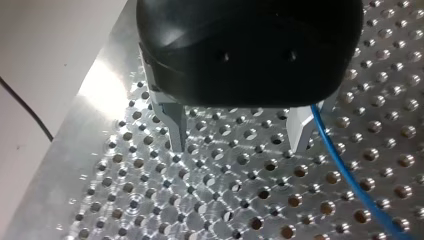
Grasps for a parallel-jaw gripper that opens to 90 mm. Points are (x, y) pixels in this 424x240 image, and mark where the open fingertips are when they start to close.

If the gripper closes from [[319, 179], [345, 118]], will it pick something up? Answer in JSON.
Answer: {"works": true}

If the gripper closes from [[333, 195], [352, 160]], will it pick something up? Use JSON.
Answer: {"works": false, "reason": "misses"}

